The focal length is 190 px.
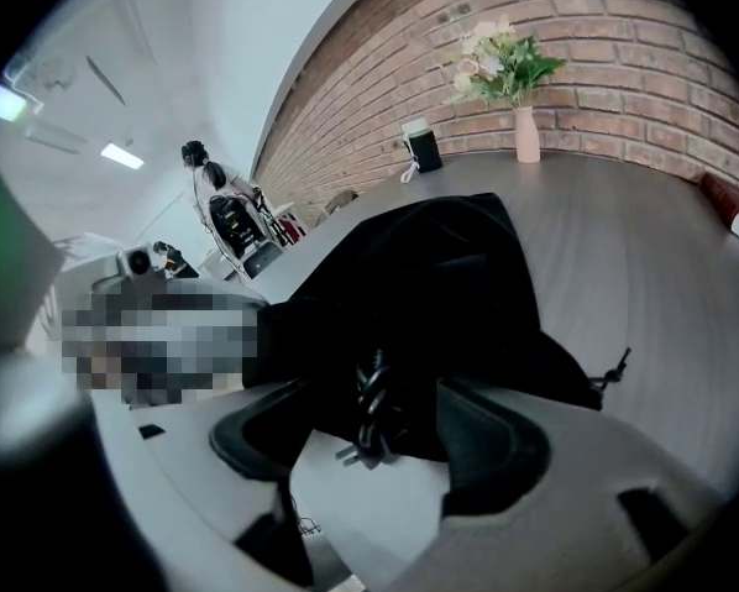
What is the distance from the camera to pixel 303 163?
1.340 m

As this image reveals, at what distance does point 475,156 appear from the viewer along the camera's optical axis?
0.446 metres

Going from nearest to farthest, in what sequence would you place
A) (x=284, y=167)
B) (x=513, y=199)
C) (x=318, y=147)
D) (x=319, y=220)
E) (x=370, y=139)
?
(x=513, y=199)
(x=370, y=139)
(x=318, y=147)
(x=319, y=220)
(x=284, y=167)

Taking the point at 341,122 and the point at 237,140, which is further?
the point at 237,140

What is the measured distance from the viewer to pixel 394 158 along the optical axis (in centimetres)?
73.7

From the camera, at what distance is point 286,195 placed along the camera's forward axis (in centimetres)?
229.0

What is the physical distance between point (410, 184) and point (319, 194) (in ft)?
4.623

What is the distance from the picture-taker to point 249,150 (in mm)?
1611

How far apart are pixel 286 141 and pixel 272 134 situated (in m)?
0.259

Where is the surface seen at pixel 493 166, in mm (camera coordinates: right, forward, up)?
(308, 346, 318)

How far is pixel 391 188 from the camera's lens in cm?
50.9

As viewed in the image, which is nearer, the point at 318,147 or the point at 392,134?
the point at 392,134

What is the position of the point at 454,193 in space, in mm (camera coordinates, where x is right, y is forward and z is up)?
(172, 325, 207)

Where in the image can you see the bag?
(440, 273)

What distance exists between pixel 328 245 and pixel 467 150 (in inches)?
22.89

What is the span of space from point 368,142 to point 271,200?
10.820ft

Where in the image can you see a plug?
(368,423)

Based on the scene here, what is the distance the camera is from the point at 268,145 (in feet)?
4.912

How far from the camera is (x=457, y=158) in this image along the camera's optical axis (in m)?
0.484
